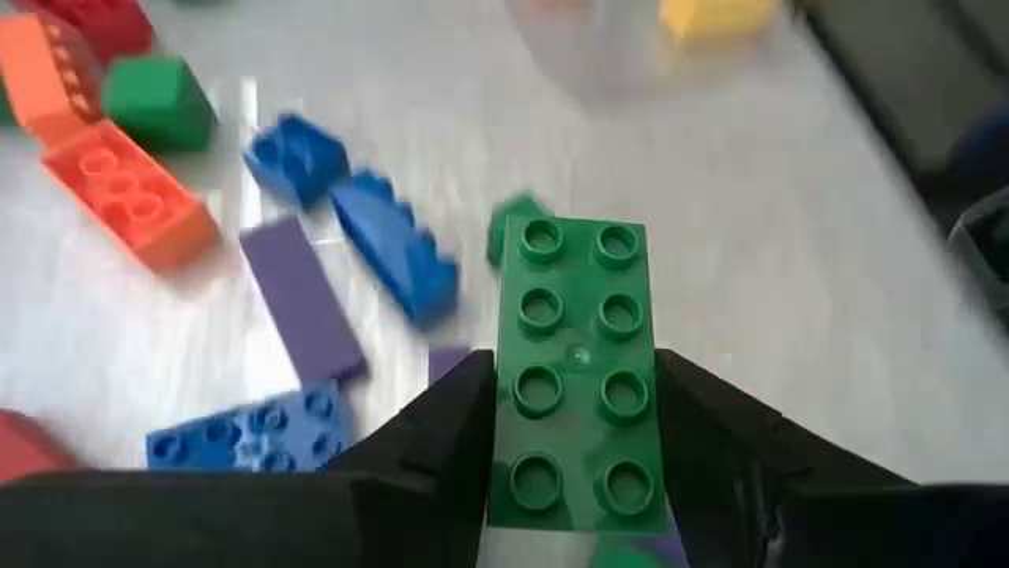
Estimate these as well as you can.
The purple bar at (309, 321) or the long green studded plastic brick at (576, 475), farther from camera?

Probably the purple bar.

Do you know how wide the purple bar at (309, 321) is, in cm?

I'd say 2.4 cm.

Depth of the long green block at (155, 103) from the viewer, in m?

Its depth is about 0.221 m.

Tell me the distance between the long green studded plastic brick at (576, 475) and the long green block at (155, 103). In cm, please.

24.0 cm or so.

